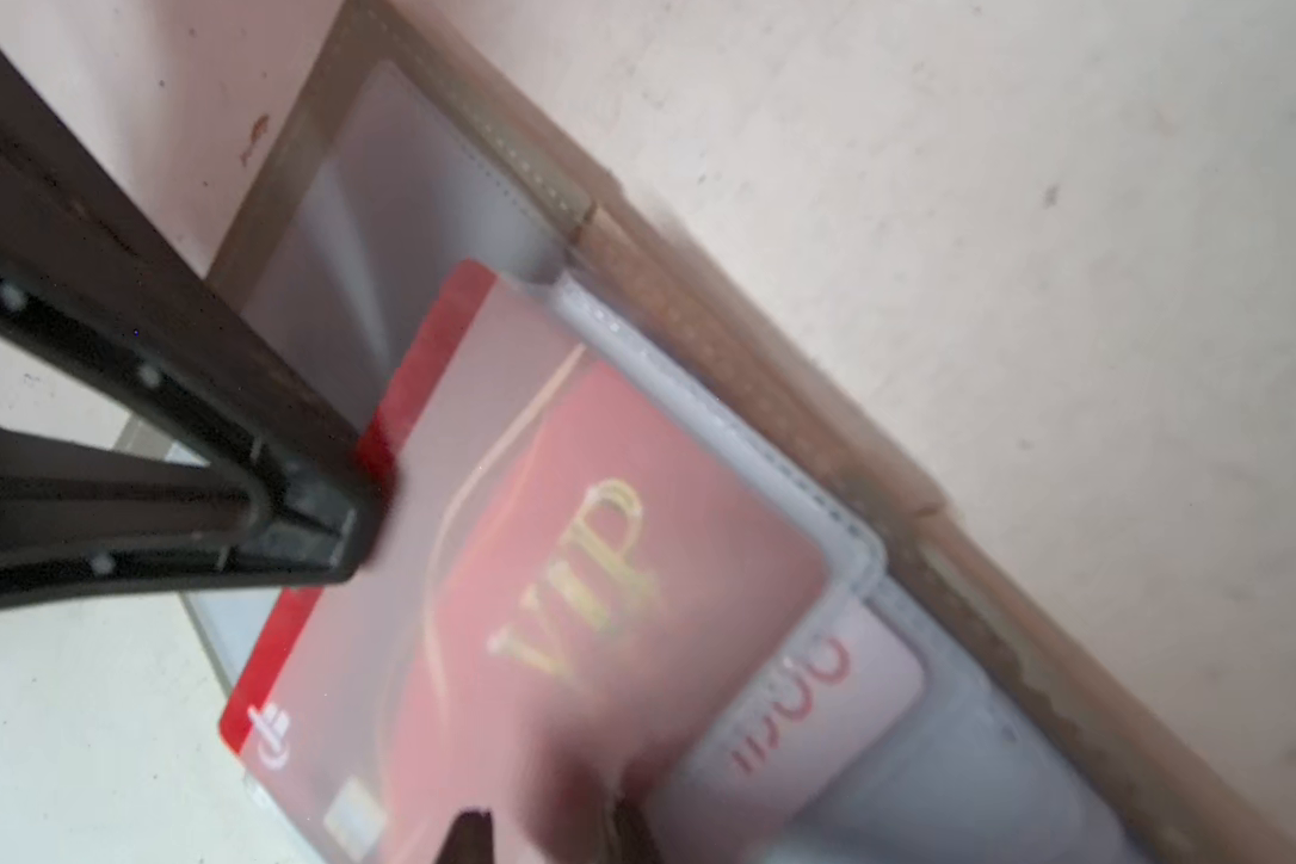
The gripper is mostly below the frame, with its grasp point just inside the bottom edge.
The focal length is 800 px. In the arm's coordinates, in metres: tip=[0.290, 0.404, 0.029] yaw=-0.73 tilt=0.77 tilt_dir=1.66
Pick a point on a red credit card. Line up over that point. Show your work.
Red credit card: at (563, 549)
Going straight down, the gripper lands at: (559, 836)
Offset right in the picture ≈ 0.003 m
Offset up in the picture ≈ 0.033 m
Picture right, in the arm's axes = (cos(yaw), sin(yaw)) = (cos(-0.73), sin(-0.73)) = (0.745, -0.667)
Picture up, in the arm's axes = (-sin(yaw), cos(yaw)) = (0.667, 0.745)
Move = offset right · picture right + offset up · picture up = 0.003 · (0.745, -0.667) + 0.033 · (0.667, 0.745) = (0.024, 0.023) m
Goal = tip + move = (0.290, 0.404) + (0.024, 0.023) = (0.314, 0.427) m
Length of the move = √(0.024² + 0.023²) = 0.033 m
Lined up already (within 0.02 m)? 0.033 ≥ 0.02, so no
